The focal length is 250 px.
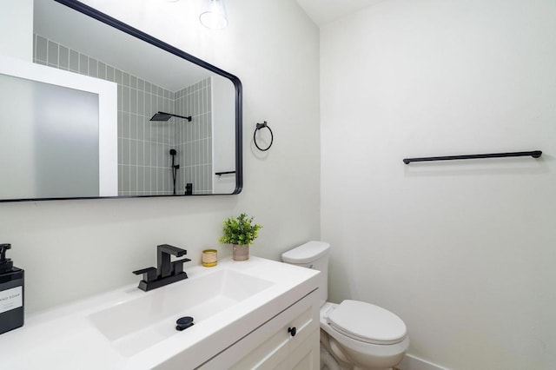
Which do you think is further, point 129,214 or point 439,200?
point 439,200

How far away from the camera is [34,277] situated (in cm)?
68

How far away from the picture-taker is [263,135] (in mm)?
1455

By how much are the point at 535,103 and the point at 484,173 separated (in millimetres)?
414

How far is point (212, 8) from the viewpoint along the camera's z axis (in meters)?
1.06

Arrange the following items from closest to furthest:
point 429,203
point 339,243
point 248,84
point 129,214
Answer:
point 129,214, point 248,84, point 429,203, point 339,243

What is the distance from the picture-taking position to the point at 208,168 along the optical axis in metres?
1.14

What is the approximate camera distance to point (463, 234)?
4.91 ft

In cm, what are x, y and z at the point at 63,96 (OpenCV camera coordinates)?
(-62, -26, 74)

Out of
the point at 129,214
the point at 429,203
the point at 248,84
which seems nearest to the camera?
the point at 129,214

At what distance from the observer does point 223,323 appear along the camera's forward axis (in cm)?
63

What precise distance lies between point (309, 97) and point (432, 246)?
130 centimetres

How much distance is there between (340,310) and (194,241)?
97cm

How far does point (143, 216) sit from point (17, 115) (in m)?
0.43

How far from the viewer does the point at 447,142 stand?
1545 millimetres

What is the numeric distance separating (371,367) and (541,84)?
5.59 feet

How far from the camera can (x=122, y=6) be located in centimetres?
86

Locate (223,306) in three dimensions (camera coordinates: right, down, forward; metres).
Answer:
(-0.20, 0.45, 0.95)

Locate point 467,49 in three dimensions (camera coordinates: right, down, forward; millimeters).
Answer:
(1115, -794, 1492)

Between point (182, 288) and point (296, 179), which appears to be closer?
point (182, 288)

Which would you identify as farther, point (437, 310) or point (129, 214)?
point (437, 310)

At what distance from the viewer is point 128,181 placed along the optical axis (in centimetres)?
87

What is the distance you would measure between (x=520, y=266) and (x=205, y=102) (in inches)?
71.4
